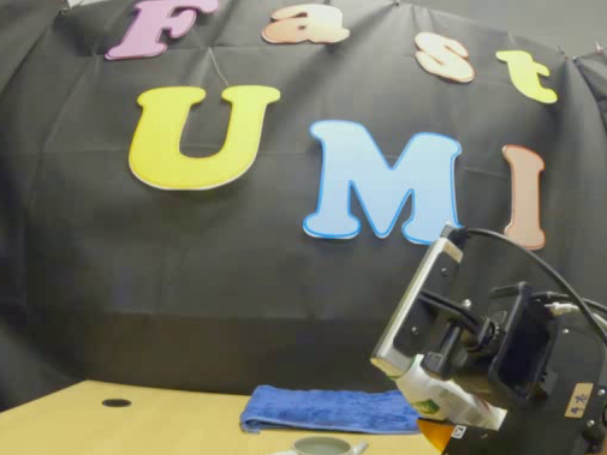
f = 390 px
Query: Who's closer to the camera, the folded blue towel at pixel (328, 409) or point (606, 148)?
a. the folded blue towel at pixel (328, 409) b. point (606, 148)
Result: a
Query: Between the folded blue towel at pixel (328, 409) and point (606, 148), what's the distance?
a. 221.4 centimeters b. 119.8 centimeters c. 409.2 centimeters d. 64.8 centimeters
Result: b
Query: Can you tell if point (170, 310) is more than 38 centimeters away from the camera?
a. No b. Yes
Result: b
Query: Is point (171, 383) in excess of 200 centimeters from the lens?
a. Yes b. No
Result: b
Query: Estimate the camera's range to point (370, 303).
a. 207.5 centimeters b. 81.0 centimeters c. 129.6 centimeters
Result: b
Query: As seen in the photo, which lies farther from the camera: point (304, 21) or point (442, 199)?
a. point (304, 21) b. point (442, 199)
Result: a
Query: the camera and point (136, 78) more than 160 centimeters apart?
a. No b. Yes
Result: a
